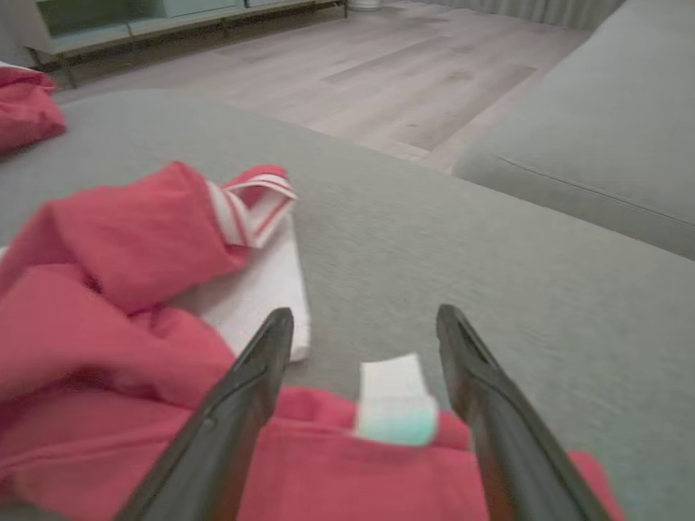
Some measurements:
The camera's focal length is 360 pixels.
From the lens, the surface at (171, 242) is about 0.159 meters away.
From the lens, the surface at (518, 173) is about 0.419 meters away.
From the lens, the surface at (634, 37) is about 0.821 meters away.
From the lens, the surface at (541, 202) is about 0.406 meters away.
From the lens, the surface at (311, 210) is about 0.257 meters away.
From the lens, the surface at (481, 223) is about 0.254 meters away.
